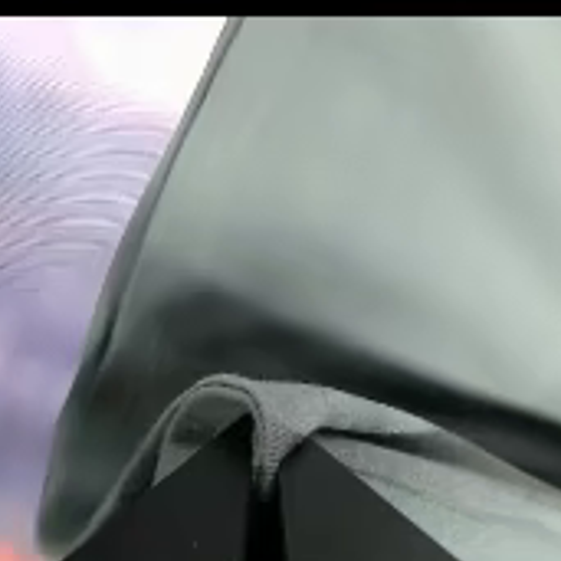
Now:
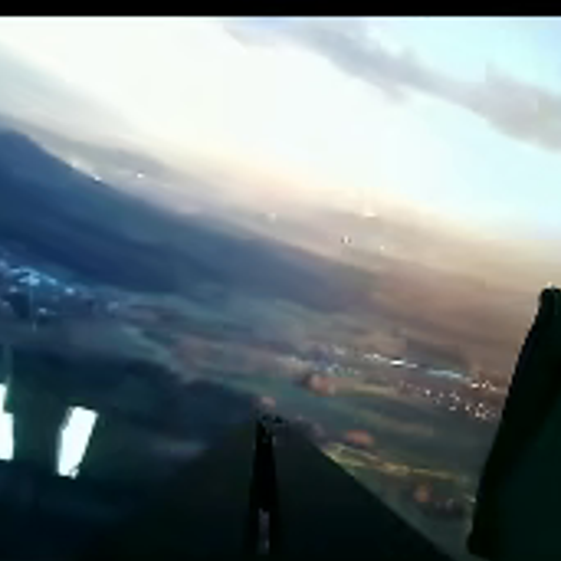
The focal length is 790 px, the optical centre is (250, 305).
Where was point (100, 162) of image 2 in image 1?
out of view
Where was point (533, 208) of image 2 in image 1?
out of view
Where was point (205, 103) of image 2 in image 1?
out of view
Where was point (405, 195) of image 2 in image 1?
out of view
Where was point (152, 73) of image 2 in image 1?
out of view
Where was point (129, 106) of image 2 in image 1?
out of view
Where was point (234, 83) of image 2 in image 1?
out of view
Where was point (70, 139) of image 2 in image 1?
out of view
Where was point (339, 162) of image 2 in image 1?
out of view
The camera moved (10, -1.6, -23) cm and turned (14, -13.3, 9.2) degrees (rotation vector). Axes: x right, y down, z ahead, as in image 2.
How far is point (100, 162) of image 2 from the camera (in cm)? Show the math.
In image 1: out of view, so can't triangulate
Depth by eye: about 47.0 cm
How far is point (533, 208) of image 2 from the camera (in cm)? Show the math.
In image 1: out of view, so can't triangulate
Depth by eye: about 54.0 cm
